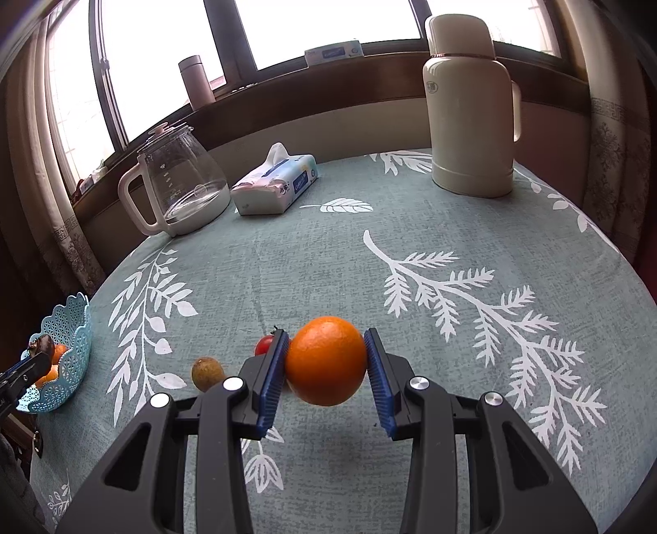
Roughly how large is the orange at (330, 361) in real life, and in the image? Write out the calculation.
Actual size: about 3.5 cm
Edge pixels: (288, 350), (365, 371)
Size in the image = sqrt((365 - 288)^2 + (371 - 350)^2) = 80 px
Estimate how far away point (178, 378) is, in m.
0.173
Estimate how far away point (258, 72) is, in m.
0.531
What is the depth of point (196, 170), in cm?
37.8
